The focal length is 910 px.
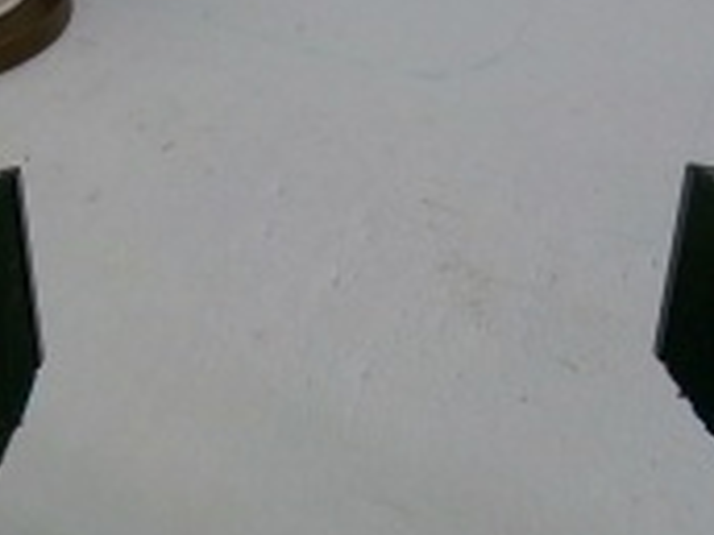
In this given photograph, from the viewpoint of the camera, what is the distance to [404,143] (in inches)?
11.51

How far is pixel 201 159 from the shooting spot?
281 mm

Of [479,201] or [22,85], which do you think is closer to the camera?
[479,201]

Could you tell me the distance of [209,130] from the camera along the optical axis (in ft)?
0.96

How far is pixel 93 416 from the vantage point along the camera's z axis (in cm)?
20.6

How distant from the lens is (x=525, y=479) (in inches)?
7.87

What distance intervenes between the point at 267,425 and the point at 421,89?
0.15 m

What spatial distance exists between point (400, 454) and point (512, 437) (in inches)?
1.03

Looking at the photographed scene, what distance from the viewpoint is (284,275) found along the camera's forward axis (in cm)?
24.4

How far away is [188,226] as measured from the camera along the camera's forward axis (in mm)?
257

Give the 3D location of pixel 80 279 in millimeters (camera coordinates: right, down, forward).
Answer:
(-75, 3, 239)

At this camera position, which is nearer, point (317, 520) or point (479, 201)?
point (317, 520)

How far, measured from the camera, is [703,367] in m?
0.11

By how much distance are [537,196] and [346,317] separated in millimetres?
76

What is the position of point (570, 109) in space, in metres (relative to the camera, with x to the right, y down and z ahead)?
(0.070, -0.053, 0.309)

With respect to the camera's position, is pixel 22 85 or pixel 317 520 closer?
pixel 317 520

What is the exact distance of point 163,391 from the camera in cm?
21.3

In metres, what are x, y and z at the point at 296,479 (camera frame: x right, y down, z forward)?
(-0.014, 0.046, 0.197)

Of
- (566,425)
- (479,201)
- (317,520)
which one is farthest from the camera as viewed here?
(479,201)

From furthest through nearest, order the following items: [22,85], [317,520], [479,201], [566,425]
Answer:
[22,85], [479,201], [566,425], [317,520]

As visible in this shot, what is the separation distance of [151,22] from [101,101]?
0.06 meters

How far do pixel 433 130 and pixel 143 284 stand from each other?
11.1 centimetres

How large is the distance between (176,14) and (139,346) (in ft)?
0.57
